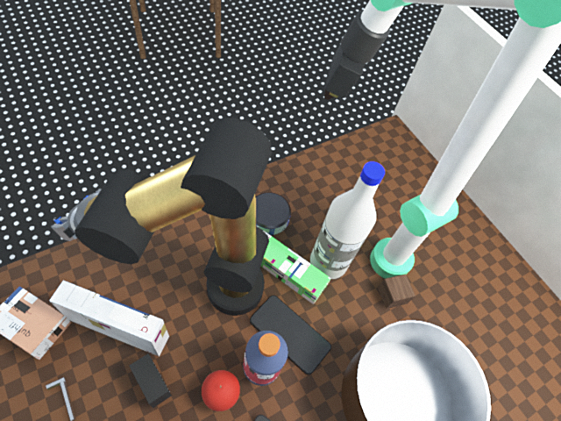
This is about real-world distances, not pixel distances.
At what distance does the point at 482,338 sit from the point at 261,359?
44.5 centimetres

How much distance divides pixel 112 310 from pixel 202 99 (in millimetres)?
1601

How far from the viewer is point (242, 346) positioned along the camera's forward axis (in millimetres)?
754

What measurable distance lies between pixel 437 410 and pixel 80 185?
157.3cm

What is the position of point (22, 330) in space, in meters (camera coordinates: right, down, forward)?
(-0.410, 0.190, 0.688)

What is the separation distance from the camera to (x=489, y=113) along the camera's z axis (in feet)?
1.664

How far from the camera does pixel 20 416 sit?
2.172 feet

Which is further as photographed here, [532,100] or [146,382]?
[532,100]

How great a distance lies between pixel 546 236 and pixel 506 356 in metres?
0.245

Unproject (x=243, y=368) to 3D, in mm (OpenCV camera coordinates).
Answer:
(-63, 268, 734)

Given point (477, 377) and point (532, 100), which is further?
point (532, 100)

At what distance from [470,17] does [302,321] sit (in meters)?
0.642

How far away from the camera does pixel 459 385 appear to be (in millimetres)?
717

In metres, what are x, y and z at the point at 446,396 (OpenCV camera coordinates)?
(0.285, 0.318, 0.745)

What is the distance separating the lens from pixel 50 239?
1.643m

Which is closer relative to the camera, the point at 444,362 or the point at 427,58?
the point at 444,362

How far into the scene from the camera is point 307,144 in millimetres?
2033

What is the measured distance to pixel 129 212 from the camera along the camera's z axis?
1.620ft

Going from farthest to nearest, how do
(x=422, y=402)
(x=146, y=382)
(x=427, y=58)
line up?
1. (x=427, y=58)
2. (x=422, y=402)
3. (x=146, y=382)

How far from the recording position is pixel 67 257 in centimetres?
80.1

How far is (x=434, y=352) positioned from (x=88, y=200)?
60.7 centimetres

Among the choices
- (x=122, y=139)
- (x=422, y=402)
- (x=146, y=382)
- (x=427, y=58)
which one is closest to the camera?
(x=146, y=382)

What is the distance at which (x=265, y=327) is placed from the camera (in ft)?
2.514
